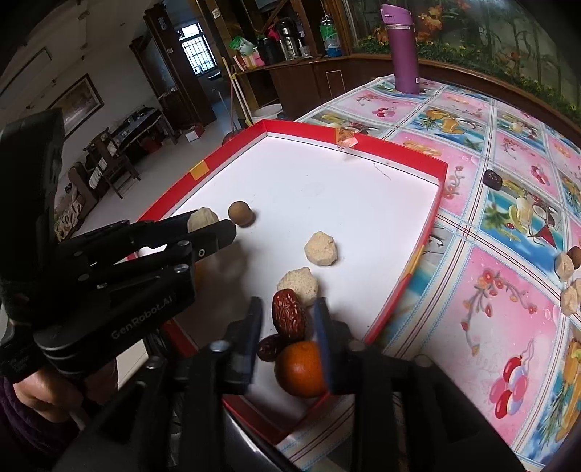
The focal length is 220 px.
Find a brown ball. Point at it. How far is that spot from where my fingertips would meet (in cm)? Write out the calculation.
Where the fingertips would meet: pixel (289, 307), depth ≈ 12.9 cm
Brown ball: pixel (240, 214), depth ≈ 19.1 cm
Ahead = object depth - fingertip depth = 19.1 - 12.9 = 6.2 cm
Right of the fingertips ≈ -4.2 cm
Down from the fingertips ≈ -6.4 cm
Total distance = sqrt(ahead^2 + right^2 + down^2) = sqrt(6.2^2 + (-4.2)^2 + (-6.4)^2) = 9.9 cm
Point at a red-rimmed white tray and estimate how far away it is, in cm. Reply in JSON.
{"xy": [303, 186], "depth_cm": 22.3}
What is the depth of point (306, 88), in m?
1.233
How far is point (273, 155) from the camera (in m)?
0.272
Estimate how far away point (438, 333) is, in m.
0.115
